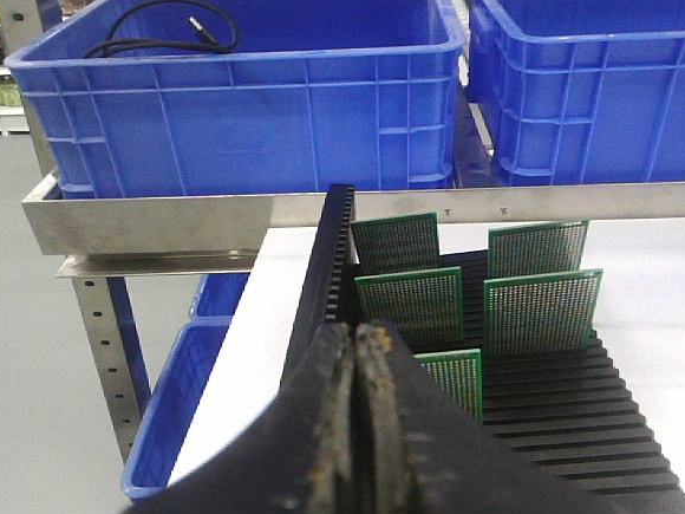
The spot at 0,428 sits 1.379 metres from the camera.
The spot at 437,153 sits 0.567 metres from the camera.
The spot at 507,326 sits 0.335 metres from the camera.
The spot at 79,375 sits 1.524 metres from the camera.
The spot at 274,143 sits 0.564 metres from the camera.
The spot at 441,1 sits 0.631 metres from the camera.
